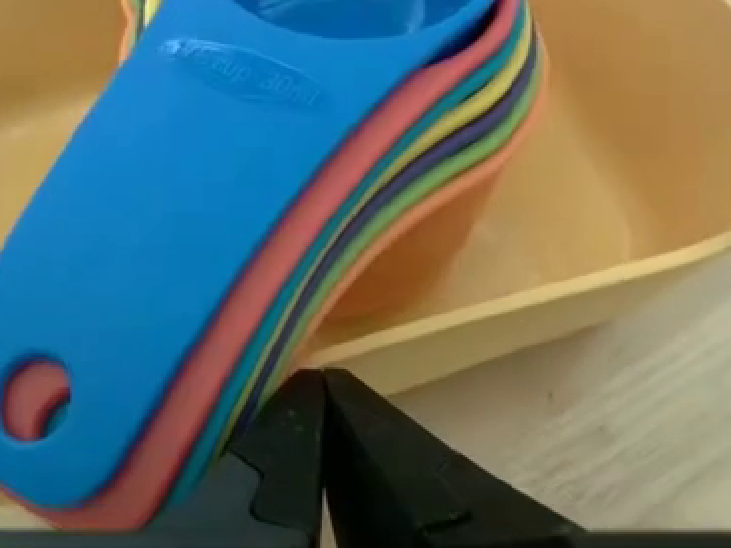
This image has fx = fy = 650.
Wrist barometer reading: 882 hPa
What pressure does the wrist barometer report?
The wrist barometer reports a pressure of 882 hPa.

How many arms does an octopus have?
An octopus has eight arms.

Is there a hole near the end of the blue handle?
Yes, there is.

The point at column 459, row 304 — depth (cm)? Tell me briefly.
About 17.0 cm.

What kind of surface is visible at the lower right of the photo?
A pale, wood-like surface

Quick one: depth of the measuring cups at column 279, row 153 (cm)? Tell me briefly.
Somewhere near 8.8 cm.

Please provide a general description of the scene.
A nested stack of colorful plastic measuring cups, with a blue one on top, is seen close up beside black gripper fingers. Behind the stack is a yellow-orange container, and a pale, wood-like surface is visible at the lower right.

